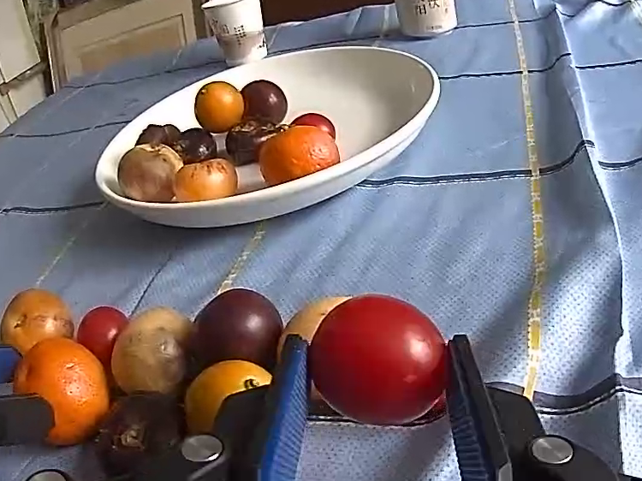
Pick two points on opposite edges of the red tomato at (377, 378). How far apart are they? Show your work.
Real size ≈ 3.0 cm
Edge pixels: (377, 295), (377, 424)
Size in pixels = 424 − 295 = 129 px
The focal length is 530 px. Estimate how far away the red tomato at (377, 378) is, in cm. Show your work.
Distance from the camera = focal length × real size / size in pixels = 530 × 3.0 / 129 = 12.3 cm
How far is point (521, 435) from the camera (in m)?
0.085
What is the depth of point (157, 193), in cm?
31.5
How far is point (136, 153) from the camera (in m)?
0.315
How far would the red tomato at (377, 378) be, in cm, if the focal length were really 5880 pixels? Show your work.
Distance from the camera = focal length × real size / size in pixels = 5880 × 3.0 / 129 = 136.7 cm
